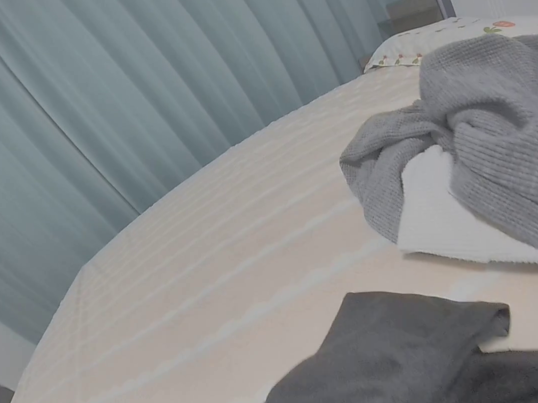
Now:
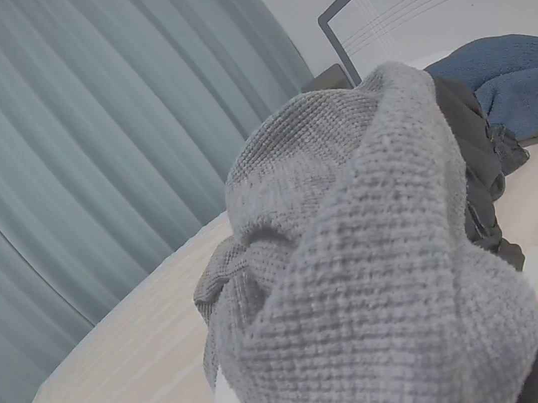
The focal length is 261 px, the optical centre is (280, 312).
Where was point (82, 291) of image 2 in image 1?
[130, 178]
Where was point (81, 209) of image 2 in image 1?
[138, 94]
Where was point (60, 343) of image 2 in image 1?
[99, 232]
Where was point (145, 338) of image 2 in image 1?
[241, 204]
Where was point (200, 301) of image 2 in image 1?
[347, 159]
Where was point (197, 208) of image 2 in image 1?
[261, 106]
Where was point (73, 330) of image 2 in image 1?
[116, 218]
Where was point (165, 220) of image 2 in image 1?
[226, 114]
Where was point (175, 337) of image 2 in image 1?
[291, 197]
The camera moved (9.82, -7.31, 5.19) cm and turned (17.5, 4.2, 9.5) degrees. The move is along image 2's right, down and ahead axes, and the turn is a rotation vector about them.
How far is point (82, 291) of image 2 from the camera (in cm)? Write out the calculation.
Match in image 1: (130, 178)
Lens distortion: too large to triangulate
Depth ≈ 111.8 cm
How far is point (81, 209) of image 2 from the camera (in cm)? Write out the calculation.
Match in image 1: (138, 94)
Lens distortion: too large to triangulate
Depth ≈ 97.7 cm
